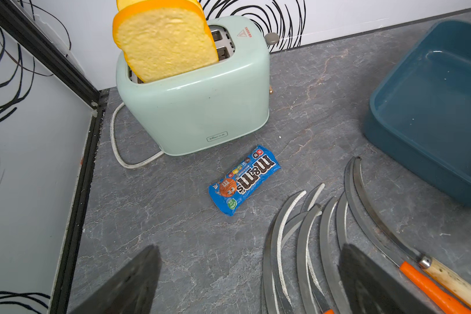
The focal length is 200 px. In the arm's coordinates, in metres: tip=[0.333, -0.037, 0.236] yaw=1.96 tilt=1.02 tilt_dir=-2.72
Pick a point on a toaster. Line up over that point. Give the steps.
Toaster: pixel (203, 107)
Spot straight below the gripper: (257, 262)
Gap right in the picture ≈ -0.072 m
Gap up in the picture ≈ 0.182 m
Picture right, in the arm's axes = (cos(yaw), sin(yaw)) = (cos(1.96), sin(1.96)) = (-0.379, 0.925)
Picture up, in the arm's axes = (-sin(yaw), cos(yaw)) = (-0.925, -0.379)
Move = gap right · picture right + gap up · picture up = -0.072 · (-0.379, 0.925) + 0.182 · (-0.925, -0.379) = (-0.141, -0.136) m
New position = tip + move = (0.333, -0.037) + (-0.141, -0.136) = (0.192, -0.173) m
Length of the move = √((-0.141)² + (-0.136)²) = 0.196 m
Lined up to begin with (within 0.02 m)? 0.196 ≥ 0.02, so no
